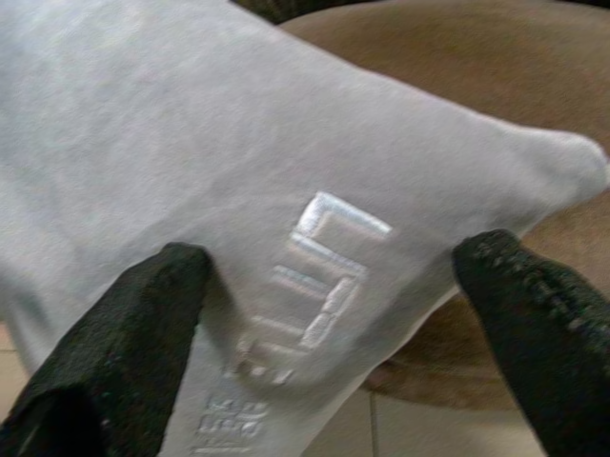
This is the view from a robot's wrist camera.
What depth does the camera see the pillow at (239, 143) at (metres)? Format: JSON {"estimate_m": 0.10}
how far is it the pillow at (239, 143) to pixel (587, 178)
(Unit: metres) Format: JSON {"estimate_m": 0.09}
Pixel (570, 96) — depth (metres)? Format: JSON {"estimate_m": 0.29}
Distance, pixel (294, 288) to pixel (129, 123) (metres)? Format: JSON {"estimate_m": 0.07}
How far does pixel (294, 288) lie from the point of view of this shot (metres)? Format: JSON {"estimate_m": 0.11}
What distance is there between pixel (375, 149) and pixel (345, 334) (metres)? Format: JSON {"estimate_m": 0.06}
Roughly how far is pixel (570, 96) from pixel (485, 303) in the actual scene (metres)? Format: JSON {"estimate_m": 0.28}
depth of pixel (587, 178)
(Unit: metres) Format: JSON {"estimate_m": 0.10}
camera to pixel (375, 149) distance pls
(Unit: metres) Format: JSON {"estimate_m": 0.10}
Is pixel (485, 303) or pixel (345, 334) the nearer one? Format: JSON {"estimate": "pixel (485, 303)"}
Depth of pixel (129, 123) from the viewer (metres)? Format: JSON {"estimate_m": 0.11}
